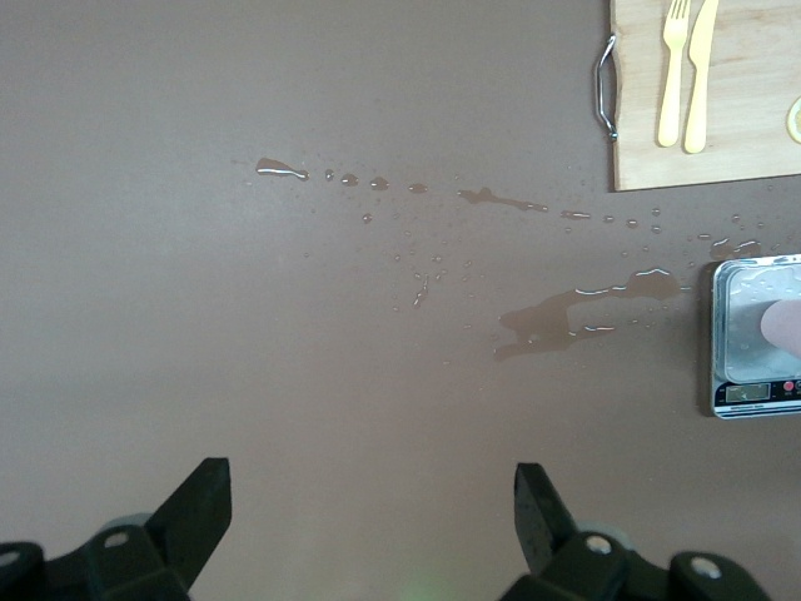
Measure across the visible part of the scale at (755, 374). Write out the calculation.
Physical span ≈ 20.1 cm
Edge pixels: (755, 259), (755, 416)
Span in the image = 416 - 259 = 157 px
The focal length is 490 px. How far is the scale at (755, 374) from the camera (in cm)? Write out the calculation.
Depth = focal length * physical span / span in the image = 490 * 20.1 / 157 = 62.7 cm
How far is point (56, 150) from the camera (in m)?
0.587
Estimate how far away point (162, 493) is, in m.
0.665
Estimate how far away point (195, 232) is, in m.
0.602
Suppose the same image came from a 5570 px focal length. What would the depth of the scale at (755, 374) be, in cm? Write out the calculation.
Depth = focal length * physical span / span in the image = 5570 * 20.1 / 157 = 713.1 cm
